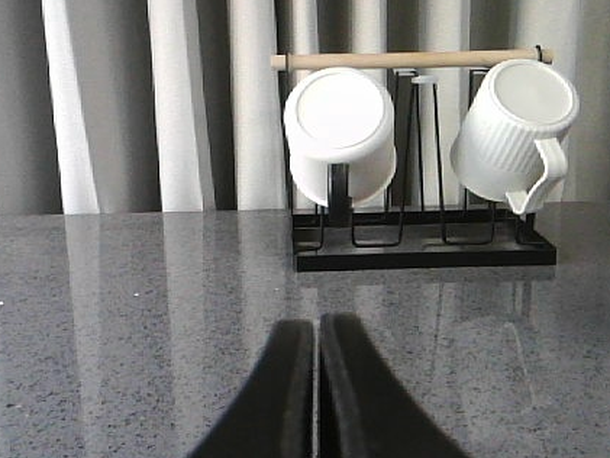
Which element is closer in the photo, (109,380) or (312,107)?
(109,380)

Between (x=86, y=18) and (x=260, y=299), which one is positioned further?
(x=86, y=18)

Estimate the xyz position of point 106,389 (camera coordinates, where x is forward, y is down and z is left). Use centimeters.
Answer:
(43.0, 9.4, 11.6)

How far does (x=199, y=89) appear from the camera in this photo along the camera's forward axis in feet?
2.489

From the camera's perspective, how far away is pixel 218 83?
774 mm

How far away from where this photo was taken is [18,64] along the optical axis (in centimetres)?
77.1

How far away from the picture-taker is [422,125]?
71.7cm

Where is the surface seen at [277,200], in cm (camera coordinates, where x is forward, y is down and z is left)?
(79.5, -3.2, 3.1)

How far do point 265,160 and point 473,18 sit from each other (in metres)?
0.271

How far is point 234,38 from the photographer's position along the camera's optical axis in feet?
2.380

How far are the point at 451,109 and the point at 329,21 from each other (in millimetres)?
156

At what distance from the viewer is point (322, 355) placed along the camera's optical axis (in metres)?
0.103

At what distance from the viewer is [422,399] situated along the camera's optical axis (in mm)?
407

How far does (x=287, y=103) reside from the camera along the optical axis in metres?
0.558

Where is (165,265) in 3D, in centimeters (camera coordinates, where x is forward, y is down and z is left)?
(62.6, 3.2, 12.1)

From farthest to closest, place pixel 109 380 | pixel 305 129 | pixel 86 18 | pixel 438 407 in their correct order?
1. pixel 86 18
2. pixel 305 129
3. pixel 109 380
4. pixel 438 407

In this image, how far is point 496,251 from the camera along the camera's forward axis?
1.964ft

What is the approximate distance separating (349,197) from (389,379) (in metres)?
0.486

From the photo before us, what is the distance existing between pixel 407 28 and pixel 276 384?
0.691 metres

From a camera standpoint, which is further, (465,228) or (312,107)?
(465,228)

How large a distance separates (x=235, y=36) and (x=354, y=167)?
0.812 feet

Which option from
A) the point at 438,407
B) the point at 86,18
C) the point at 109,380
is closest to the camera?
the point at 438,407

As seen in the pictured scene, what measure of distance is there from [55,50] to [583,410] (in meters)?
0.607
